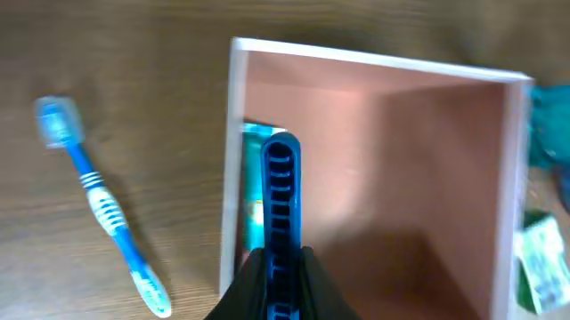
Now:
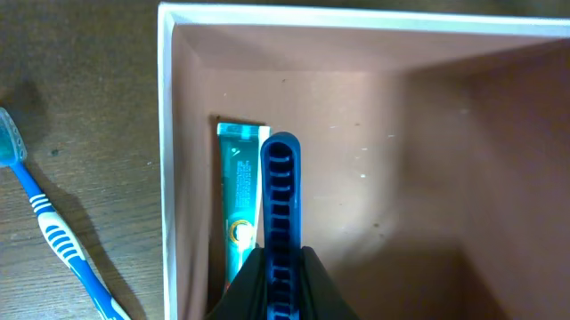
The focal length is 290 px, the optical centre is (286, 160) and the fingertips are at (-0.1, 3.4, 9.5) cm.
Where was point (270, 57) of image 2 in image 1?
[298, 76]
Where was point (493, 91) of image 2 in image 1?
[450, 112]
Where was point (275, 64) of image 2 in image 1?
[296, 82]
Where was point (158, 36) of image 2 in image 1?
[230, 58]
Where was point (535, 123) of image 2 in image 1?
[477, 137]
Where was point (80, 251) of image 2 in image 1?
[123, 222]
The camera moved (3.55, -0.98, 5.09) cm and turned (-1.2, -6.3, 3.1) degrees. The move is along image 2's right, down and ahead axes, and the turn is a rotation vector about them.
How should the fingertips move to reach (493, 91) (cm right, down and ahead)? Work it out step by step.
Same point in image 1: (450, 112)
Lens distortion: small
Without the rotation = (450, 112) rotated by (1.2, 6.3, -3.1) degrees = (493, 92)
Disparity in y = 92 - 91 = 1 px, too small to triangulate
Depth ≈ 18.6 cm
Right of the camera ≈ 13.5 cm
Down from the camera ≈ -4.5 cm
From the fingertips = (right, down, depth) - fingertips = (13.5, -4.5, 18.6) - (-0.1, 3.4, 9.5) = (13.6, -7.9, 9.1) cm
Between the fingers? no
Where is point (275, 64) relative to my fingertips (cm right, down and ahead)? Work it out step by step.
Same point in image 1: (296, 82)
Lens distortion: small
Without the rotation = (296, 82) rotated by (1.2, 6.3, -3.1) degrees = (324, 73)
Disparity in x = 324 - 275 = 49 px
Pixels from centre = 324 - 286 = 38 px
Depth = (focal length × move right - pixels from centre × move ahead) / disparity = (290 × 3.55 - 38 × 5.09) / 49 = (1029.5 - 193.42) / 49 = 836.08 / 49 = 17.1 cm
Right of the camera = (x - centre x) × depth / focal length = (275 - 286) × 17.1 / 290 = -0.6 cm
Down from the camera = (y - centre y) × depth / focal length = (64 - 160) × 17.1 / 290 = -5.7 cm
From the fingertips = (right, down, depth) - fingertips = (-0.6, -5.7, 17.1) - (-0.1, 3.4, 9.5) = (-0.5, -9.1, 7.6) cm
Between the fingers? no
